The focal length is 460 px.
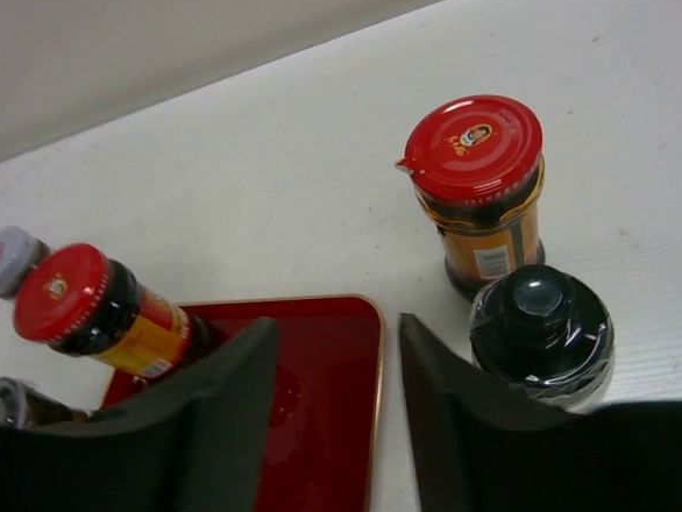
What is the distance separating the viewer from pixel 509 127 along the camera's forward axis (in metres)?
0.215

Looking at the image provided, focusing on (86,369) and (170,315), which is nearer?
(170,315)

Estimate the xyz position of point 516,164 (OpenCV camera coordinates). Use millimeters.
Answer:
(79, -41, 205)

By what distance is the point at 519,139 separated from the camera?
21.0 centimetres

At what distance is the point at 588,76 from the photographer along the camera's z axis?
38.5 cm

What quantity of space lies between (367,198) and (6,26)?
51.1cm

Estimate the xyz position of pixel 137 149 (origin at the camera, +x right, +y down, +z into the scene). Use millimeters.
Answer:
(-258, -135, 588)

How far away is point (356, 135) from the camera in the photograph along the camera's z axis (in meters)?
0.452

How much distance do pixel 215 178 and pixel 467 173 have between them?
0.350m

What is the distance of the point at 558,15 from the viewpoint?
0.436m

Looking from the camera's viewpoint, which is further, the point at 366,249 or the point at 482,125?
the point at 366,249

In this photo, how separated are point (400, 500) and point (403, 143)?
295mm

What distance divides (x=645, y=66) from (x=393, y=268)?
26.5cm

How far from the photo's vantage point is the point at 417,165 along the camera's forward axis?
0.734 ft

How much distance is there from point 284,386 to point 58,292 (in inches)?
6.34

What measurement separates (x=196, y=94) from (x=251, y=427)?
1.893ft

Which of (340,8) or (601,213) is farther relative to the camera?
(340,8)

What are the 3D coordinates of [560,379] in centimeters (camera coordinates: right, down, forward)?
(8.6, 4.9, 17.6)

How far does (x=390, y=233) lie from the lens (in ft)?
1.238

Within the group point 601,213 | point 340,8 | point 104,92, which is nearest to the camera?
point 601,213

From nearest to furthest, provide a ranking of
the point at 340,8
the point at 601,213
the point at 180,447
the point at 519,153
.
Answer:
the point at 180,447, the point at 519,153, the point at 601,213, the point at 340,8

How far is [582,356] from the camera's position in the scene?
175mm

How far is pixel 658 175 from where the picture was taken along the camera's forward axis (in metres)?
0.318
